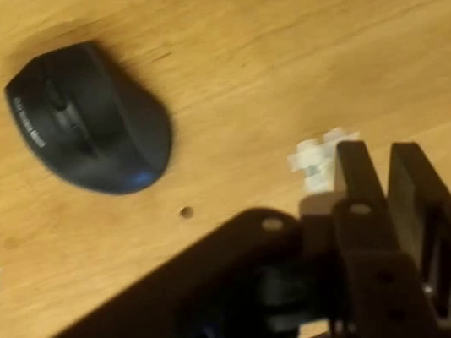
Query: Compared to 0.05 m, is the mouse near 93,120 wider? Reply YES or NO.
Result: YES
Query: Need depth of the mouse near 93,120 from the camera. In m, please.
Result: ~0.338 m
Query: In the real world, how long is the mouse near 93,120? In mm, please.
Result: ~100 mm
